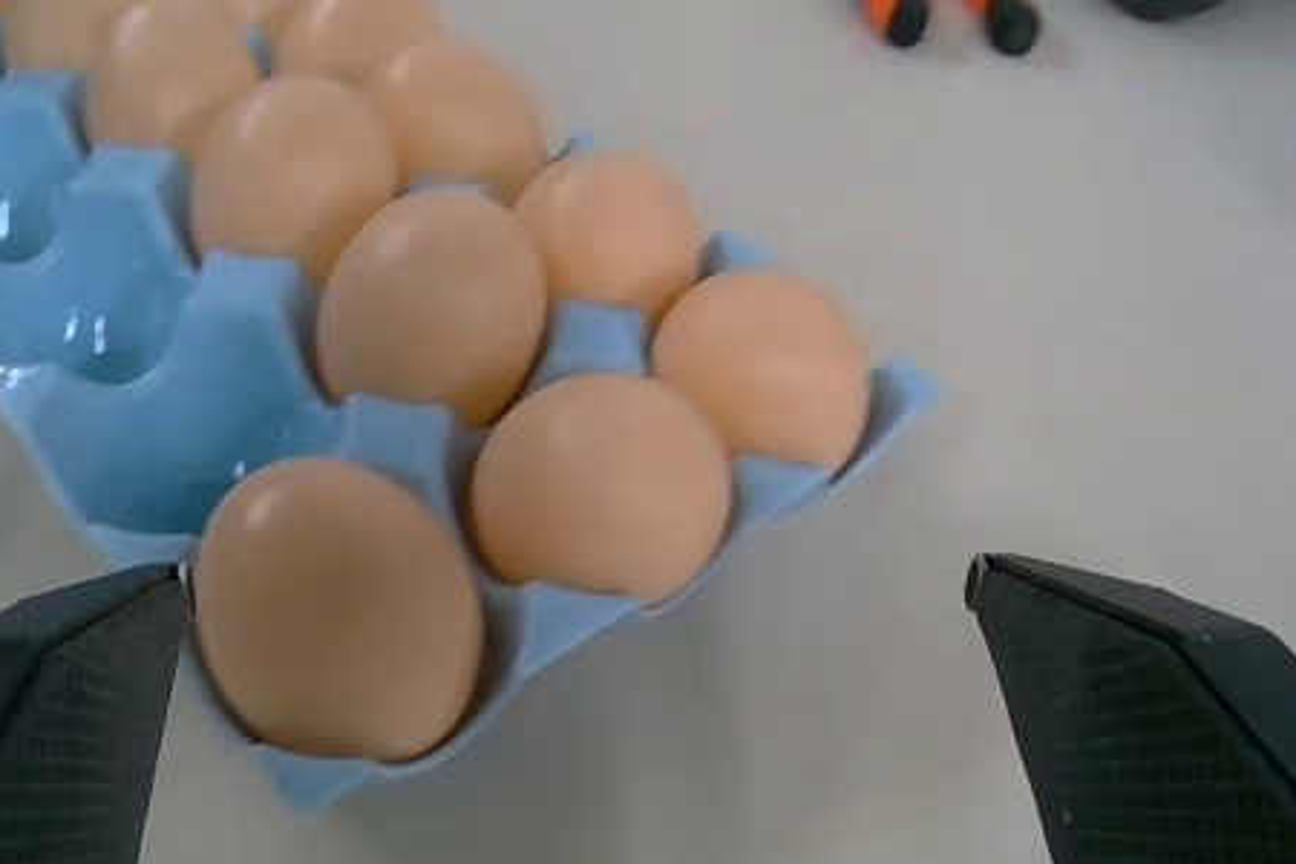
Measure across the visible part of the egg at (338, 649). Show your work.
Real span ≈ 4.3 cm
Edge pixels: (338, 462), (338, 756)
Span in the image = 756 − 462 = 294 px
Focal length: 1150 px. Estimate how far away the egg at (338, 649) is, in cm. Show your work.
Depth = focal length × real span / span in the image = 1150 × 4.3 / 294 = 16.8 cm
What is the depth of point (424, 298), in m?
0.206
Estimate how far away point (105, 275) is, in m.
0.235
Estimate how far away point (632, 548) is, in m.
0.180
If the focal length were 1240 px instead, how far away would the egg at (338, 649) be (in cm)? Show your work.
Depth = focal length × real span / span in the image = 1240 × 4.3 / 294 = 18.1 cm
